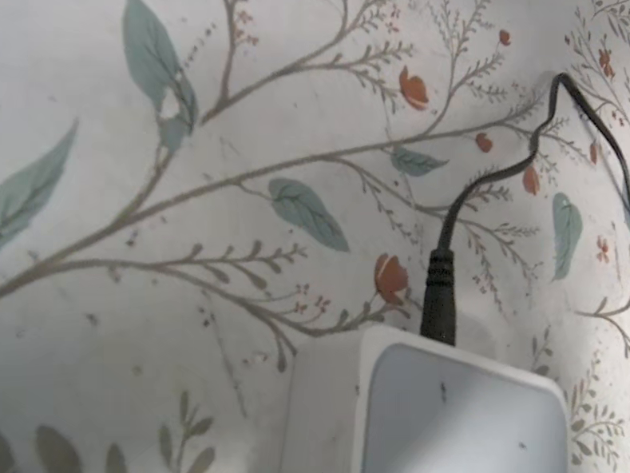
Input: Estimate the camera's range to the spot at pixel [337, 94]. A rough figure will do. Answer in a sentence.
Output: In this image, the depth of the spot at pixel [337, 94] is roughly 14 centimetres.
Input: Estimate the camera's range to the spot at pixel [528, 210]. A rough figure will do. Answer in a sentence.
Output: In this image, the depth of the spot at pixel [528, 210] is roughly 17 centimetres.
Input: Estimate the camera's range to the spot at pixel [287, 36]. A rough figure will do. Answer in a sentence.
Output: In this image, the depth of the spot at pixel [287, 36] is roughly 13 centimetres.
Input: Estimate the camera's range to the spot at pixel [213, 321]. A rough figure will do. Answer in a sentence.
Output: In this image, the depth of the spot at pixel [213, 321] is roughly 10 centimetres.
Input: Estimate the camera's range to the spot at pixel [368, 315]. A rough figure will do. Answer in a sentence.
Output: In this image, the depth of the spot at pixel [368, 315] is roughly 13 centimetres.
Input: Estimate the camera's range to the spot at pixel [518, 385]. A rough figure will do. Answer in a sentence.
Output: In this image, the depth of the spot at pixel [518, 385] is roughly 12 centimetres.
